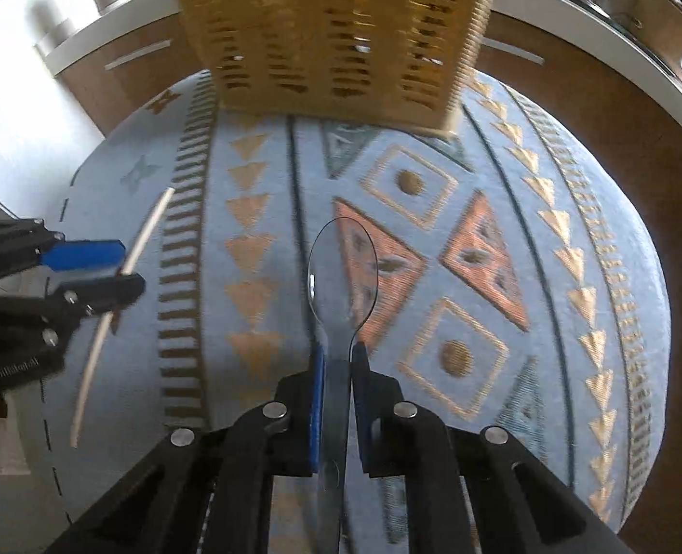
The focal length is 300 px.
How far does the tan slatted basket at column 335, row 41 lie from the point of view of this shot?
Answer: 0.128 m
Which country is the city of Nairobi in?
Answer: Nairobi is in Kenya.
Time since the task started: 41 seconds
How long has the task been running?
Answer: The task has been running for 41 seconds.
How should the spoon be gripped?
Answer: Gently by the handle, to avoid snapping it
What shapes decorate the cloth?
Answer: The cloth has triangles, diamonds and striped bands.
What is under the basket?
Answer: A patterned blue cloth
